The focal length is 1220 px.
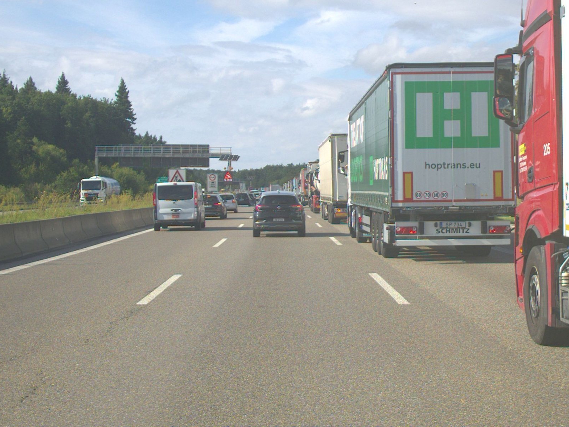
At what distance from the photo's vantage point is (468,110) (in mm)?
24264

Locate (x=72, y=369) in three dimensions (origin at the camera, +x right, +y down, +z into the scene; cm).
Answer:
(-182, 133, 1050)

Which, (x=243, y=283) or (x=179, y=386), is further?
(x=243, y=283)

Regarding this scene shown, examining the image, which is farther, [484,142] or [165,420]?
[484,142]

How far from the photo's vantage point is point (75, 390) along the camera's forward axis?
31.2ft

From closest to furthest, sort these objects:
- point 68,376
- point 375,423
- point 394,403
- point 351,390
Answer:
point 375,423 < point 394,403 < point 351,390 < point 68,376

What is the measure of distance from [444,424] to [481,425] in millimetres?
264

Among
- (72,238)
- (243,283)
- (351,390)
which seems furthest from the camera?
(72,238)

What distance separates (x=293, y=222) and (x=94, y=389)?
100ft

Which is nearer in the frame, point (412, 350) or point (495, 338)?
point (412, 350)

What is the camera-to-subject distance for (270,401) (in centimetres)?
892

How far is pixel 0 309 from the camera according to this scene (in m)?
16.1

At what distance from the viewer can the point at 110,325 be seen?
1399 centimetres

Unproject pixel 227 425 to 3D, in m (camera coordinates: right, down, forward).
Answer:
(-0.37, 1.38, 7.99)

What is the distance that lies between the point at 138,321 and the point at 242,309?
1.86m

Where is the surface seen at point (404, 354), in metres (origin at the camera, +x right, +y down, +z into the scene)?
(1.14, 1.32, 11.50)

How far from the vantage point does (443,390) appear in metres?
9.42

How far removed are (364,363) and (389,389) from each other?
1452 mm

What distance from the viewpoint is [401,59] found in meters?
24.1

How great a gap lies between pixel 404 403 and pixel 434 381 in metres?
0.85

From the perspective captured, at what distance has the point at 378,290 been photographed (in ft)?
61.1

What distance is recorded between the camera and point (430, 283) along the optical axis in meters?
19.8

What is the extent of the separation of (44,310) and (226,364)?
5520mm
